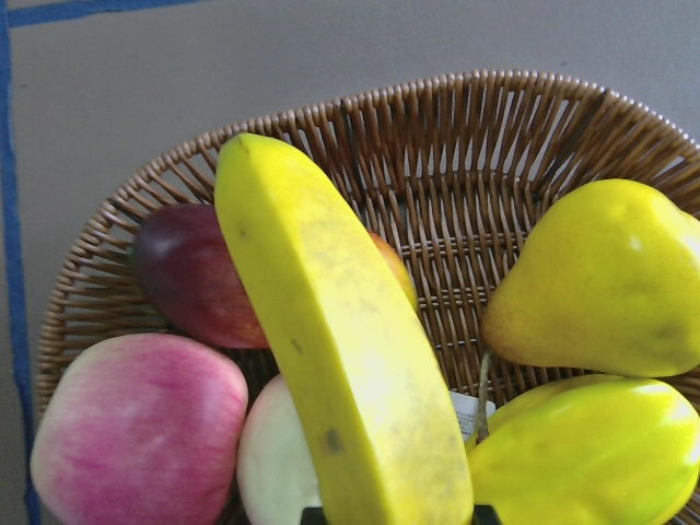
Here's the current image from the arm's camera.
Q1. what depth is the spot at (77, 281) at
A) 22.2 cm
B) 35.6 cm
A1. A

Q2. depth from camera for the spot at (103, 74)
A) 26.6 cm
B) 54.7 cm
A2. A

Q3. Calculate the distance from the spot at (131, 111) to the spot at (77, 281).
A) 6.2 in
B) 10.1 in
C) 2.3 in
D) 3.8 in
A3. D

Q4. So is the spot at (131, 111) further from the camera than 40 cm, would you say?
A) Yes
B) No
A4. B

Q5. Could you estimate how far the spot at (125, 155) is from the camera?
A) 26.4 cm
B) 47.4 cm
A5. A

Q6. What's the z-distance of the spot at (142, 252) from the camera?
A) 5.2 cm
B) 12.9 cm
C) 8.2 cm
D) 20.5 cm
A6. D

